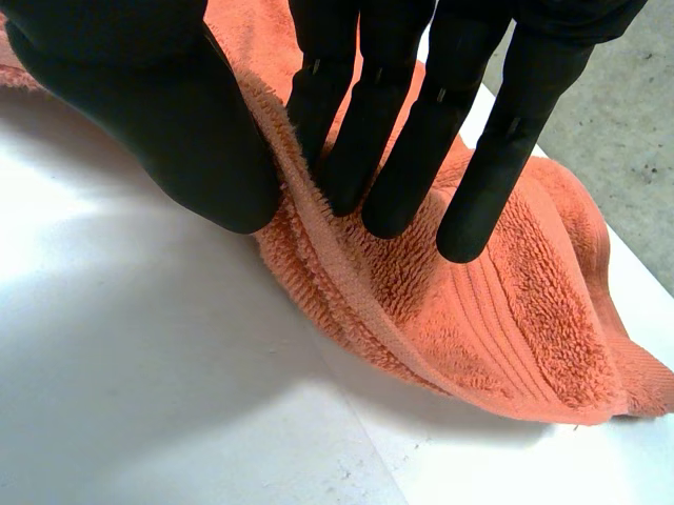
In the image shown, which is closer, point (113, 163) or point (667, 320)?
point (113, 163)

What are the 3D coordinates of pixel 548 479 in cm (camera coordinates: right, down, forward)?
(9.1, 9.8, 17.4)

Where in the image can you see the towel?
(495, 317)

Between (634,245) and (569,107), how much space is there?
0.200 metres

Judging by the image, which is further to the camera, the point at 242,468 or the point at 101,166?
the point at 101,166

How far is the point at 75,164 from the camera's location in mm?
137

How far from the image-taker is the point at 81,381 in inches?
4.08

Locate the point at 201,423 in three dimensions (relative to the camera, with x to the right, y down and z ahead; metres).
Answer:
(-0.036, 0.047, 0.112)

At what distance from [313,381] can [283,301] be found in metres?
0.030

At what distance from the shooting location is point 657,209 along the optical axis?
50.9 cm

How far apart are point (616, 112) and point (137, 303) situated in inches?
23.83

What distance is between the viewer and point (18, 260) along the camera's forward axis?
0.112 meters

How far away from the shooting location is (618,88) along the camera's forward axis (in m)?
0.514

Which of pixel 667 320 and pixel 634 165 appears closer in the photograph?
pixel 667 320

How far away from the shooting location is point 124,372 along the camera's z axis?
109 millimetres

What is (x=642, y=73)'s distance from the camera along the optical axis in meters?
0.496

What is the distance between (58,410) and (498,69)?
0.664m

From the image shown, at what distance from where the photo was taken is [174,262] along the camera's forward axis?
0.446ft
